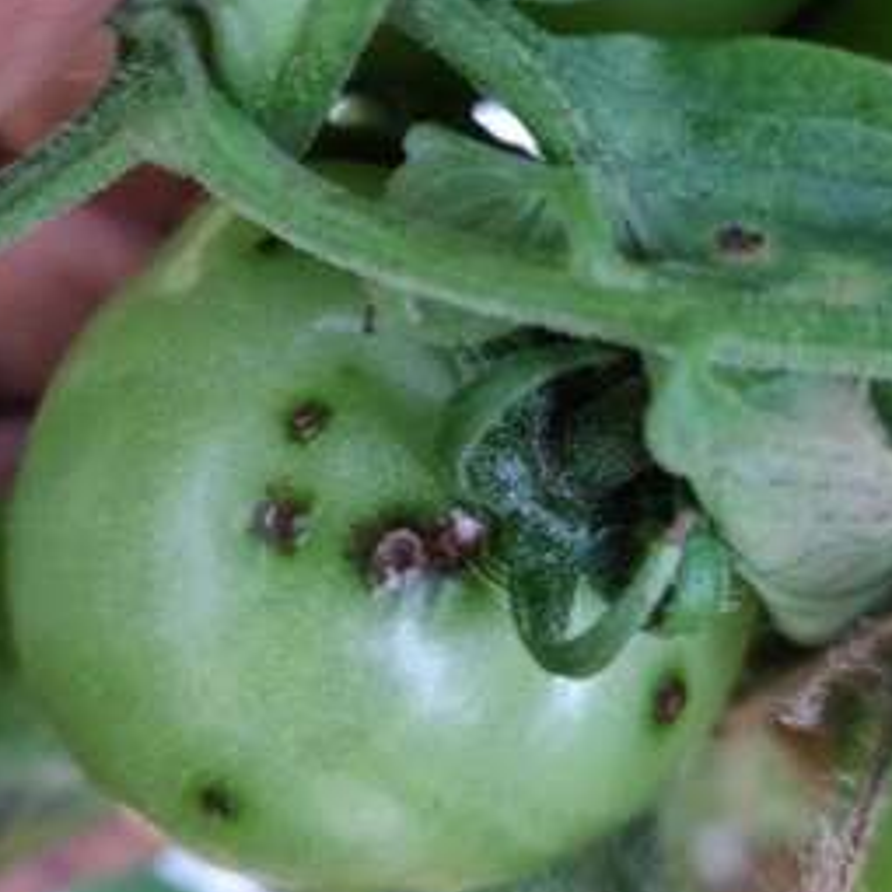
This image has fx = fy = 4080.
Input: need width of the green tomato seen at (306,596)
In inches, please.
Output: 1.5 in.
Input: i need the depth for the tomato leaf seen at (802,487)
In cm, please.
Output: 21.2 cm.
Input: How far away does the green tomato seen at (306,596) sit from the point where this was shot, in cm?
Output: 22.6 cm.
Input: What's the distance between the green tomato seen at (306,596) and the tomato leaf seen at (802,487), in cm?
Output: 3.0 cm.
